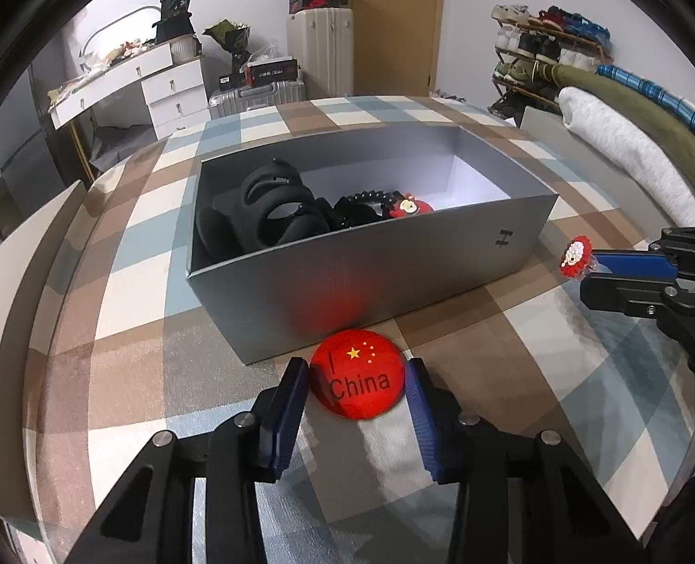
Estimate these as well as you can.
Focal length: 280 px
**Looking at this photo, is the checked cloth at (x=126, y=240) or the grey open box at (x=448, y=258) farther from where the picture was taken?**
That would be the checked cloth.

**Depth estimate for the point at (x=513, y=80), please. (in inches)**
42.0 in from the camera.

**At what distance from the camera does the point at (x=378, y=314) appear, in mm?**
About 139 mm.

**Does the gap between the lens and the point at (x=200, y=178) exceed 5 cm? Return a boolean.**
True

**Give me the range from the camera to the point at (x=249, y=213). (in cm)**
The camera is 10.7 cm from the point at (x=249, y=213).

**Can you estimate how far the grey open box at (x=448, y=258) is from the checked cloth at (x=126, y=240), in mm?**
Approximately 261 mm.

